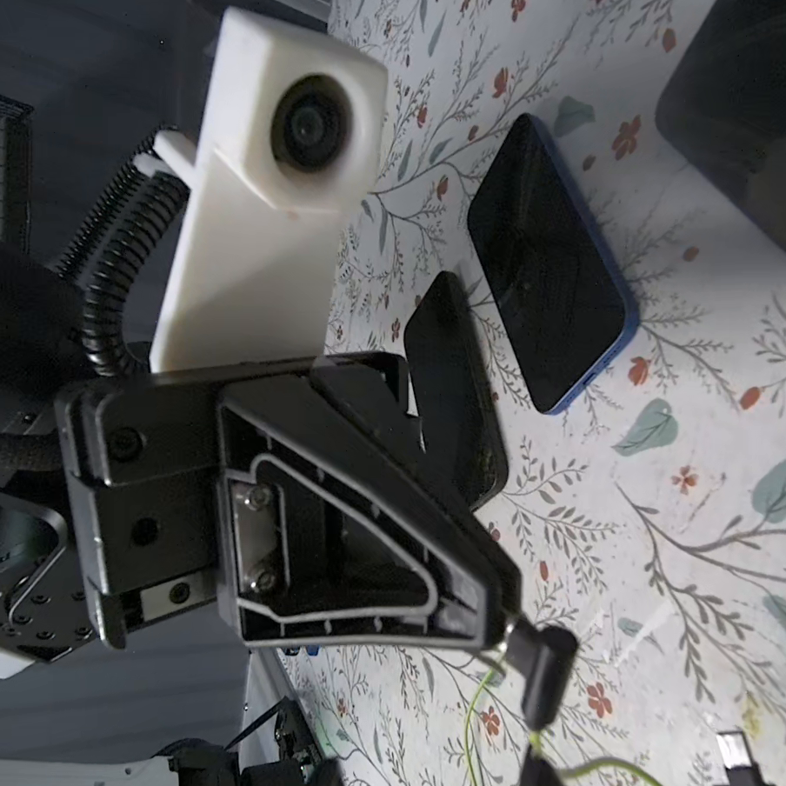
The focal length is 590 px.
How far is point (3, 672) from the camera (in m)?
0.231
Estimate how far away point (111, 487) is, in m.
0.131
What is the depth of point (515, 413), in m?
0.326
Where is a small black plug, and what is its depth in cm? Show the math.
Location: (542, 672)
Edges: (523, 718), (548, 625)
Apparent span = √((548 − 523)² + (718 − 625)²) = 96 px
Real span ≈ 1.6 cm
Depth = focal length × real span ÷ apparent span = 590 × 1.6 ÷ 96 = 9.8 cm
